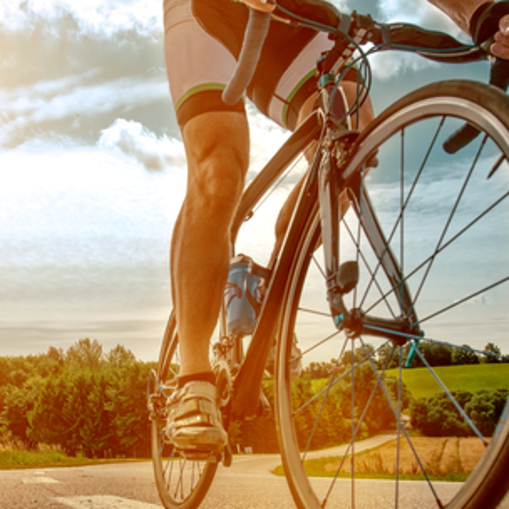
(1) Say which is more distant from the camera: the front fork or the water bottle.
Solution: The water bottle.
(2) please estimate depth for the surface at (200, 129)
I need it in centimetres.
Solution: 140 cm.
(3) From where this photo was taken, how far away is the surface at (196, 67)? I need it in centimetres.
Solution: 142 cm.
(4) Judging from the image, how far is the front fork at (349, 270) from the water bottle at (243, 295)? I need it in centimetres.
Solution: 36 cm.
